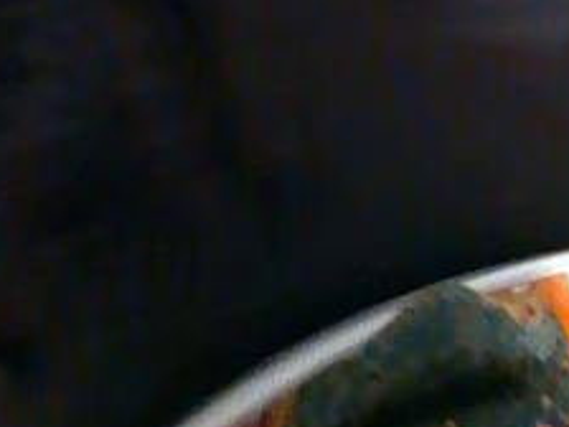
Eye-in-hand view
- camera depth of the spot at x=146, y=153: 9.0 cm
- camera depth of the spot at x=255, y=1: 8.8 cm
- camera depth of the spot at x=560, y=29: 9.5 cm
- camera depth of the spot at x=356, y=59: 9.1 cm
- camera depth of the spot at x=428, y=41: 9.2 cm
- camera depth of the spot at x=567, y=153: 9.9 cm
